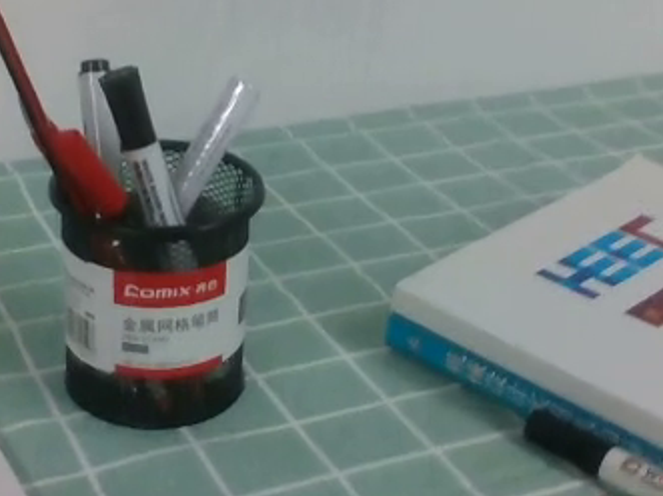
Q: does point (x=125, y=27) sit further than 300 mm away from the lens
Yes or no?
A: Yes
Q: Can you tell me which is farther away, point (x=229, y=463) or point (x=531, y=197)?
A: Point (x=531, y=197)
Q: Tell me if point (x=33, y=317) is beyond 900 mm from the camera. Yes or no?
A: No
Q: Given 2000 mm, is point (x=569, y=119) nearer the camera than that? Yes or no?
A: Yes
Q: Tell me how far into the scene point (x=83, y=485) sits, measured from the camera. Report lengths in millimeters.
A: 483 mm
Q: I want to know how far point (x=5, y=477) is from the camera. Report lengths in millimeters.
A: 480 mm
